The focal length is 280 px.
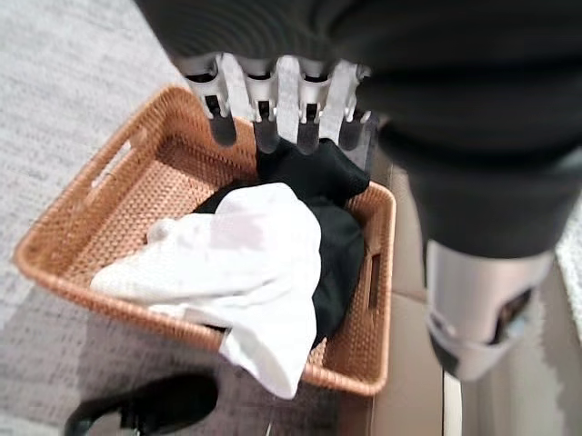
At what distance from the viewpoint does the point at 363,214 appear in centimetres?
49.8

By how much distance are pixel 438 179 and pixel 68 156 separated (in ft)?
2.300

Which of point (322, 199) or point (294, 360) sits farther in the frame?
point (322, 199)

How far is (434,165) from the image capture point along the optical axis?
6.3cm

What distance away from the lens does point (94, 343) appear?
0.459m

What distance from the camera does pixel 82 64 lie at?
650 mm

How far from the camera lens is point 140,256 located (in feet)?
1.112

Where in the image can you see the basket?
[54,237]

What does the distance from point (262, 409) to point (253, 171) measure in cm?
41.9

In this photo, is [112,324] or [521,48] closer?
[521,48]

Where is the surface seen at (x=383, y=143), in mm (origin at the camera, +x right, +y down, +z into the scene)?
(22, -23, 73)

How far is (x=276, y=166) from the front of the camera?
449 mm

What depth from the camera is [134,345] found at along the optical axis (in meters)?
0.477

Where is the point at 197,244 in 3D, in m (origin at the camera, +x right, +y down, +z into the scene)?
(-0.119, 0.013, 0.342)

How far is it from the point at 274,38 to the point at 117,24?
3.121 feet

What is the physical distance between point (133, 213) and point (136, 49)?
54.4 centimetres

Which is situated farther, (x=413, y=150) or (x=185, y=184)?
(x=185, y=184)

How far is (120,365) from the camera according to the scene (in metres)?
0.460
